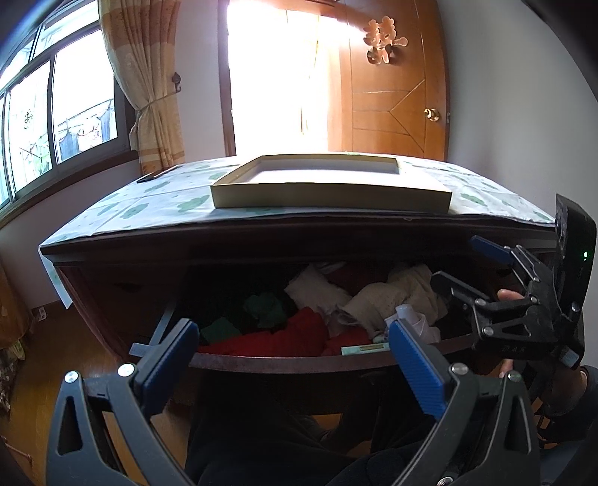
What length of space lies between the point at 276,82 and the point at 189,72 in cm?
191.4

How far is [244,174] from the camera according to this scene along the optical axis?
36.1 cm

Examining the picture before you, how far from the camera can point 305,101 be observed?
250.5cm

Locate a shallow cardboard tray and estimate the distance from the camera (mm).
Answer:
(329, 187), 233 mm

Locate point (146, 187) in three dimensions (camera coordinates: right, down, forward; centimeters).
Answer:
(-33.6, -15.8, 43.1)

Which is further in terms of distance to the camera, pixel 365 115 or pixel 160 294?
pixel 365 115

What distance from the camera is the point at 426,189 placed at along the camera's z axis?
217 millimetres

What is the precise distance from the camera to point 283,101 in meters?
2.42

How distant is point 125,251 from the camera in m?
0.24

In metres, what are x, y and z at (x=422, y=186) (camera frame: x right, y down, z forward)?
(0.202, -0.110, 0.304)

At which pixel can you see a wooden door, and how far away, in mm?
(392, 97), 867 mm

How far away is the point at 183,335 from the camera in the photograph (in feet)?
0.30

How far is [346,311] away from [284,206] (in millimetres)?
129

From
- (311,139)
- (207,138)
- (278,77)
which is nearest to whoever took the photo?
(207,138)

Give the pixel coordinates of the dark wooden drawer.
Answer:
(284,363)

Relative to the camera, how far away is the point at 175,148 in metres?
0.95

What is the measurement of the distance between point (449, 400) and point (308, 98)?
10.643 ft

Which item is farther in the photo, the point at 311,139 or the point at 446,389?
the point at 311,139

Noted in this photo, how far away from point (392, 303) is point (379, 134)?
3.838 ft

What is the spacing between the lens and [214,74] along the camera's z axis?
87.6cm
